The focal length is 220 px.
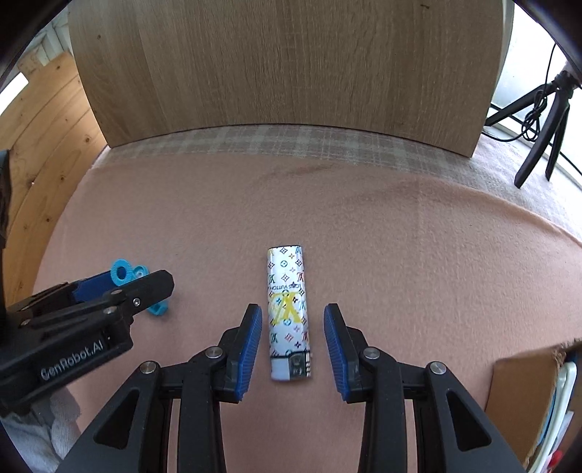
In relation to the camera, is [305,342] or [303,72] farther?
[303,72]

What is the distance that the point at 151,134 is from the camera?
248 millimetres

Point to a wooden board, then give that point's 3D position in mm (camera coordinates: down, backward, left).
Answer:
(284, 73), at (-171, -165, 8)

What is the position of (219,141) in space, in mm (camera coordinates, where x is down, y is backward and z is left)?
(-122, -217, 80)

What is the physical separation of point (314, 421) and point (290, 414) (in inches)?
0.57

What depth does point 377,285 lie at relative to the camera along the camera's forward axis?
0.443 feet

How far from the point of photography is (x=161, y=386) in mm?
59

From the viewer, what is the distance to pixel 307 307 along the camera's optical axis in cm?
13.5

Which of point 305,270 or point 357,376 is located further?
point 305,270

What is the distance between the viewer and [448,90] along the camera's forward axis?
12.9 centimetres

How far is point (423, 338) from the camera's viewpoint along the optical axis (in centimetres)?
11.7

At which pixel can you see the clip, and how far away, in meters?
[127,273], 0.133 meters

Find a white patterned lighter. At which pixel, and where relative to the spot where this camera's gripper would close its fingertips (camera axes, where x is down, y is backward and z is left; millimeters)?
(289, 313), offset (-2, 5, 3)

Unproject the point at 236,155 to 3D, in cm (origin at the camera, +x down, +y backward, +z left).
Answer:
(-9.4, -19.9, 5.4)

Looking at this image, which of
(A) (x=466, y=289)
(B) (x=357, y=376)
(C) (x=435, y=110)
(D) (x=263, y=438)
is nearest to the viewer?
(B) (x=357, y=376)

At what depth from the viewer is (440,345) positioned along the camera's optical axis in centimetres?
11.3

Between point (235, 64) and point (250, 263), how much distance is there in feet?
0.65

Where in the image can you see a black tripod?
(549, 122)

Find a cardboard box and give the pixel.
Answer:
[527,393]

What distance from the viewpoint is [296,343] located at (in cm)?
11.7

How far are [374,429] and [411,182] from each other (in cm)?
17.8

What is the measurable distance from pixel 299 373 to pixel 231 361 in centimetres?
5.4
